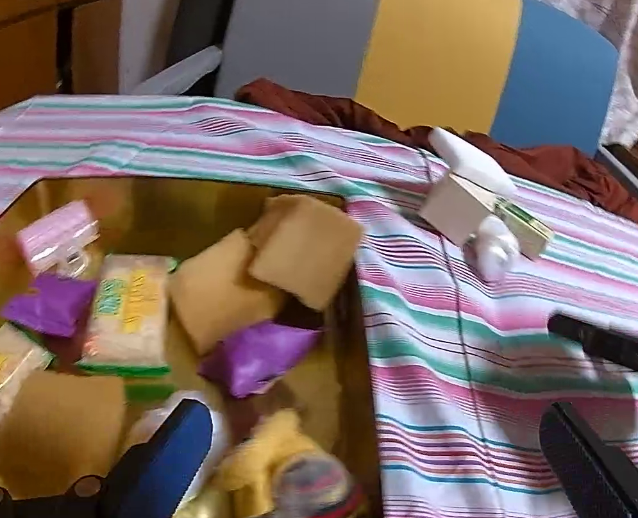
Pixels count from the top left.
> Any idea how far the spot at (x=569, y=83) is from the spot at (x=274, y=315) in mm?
Looks like 1117 millimeters.
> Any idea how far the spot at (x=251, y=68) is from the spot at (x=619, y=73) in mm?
Looks like 1199 millimeters.
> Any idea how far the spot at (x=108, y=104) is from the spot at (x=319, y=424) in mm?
Looks like 573 millimeters.
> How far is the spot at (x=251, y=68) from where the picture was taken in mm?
Approximately 951 millimeters.
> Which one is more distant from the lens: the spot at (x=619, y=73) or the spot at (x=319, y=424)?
The spot at (x=619, y=73) is further away.
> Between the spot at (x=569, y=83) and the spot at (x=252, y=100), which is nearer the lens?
the spot at (x=252, y=100)
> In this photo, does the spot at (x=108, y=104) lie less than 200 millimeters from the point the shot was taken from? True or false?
False.
